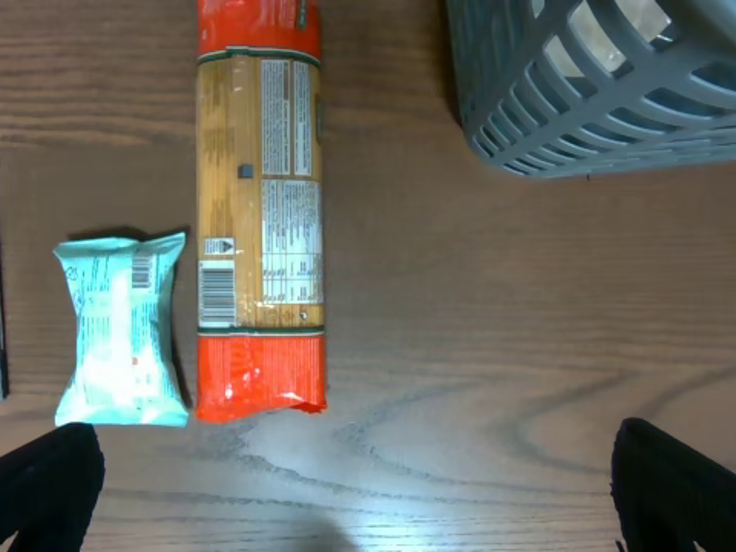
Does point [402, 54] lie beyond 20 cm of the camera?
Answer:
Yes.
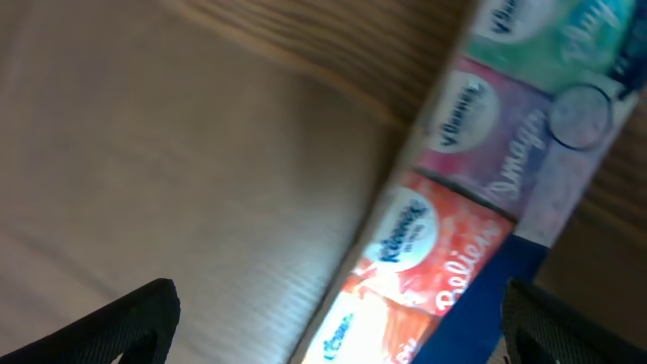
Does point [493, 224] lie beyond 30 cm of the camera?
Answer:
No.
